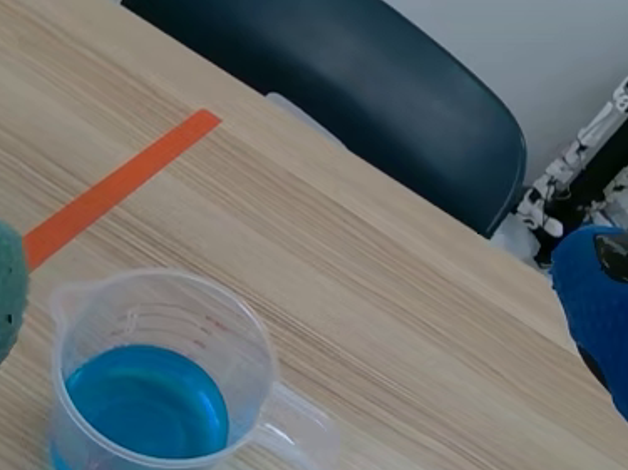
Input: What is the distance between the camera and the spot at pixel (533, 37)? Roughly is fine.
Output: 1.44 m.
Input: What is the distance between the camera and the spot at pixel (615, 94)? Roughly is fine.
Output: 1.54 m.
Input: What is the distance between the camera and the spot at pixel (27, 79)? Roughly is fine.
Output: 0.48 m.
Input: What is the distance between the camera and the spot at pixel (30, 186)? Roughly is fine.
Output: 0.42 m.
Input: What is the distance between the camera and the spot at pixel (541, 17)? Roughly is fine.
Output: 1.41 m.
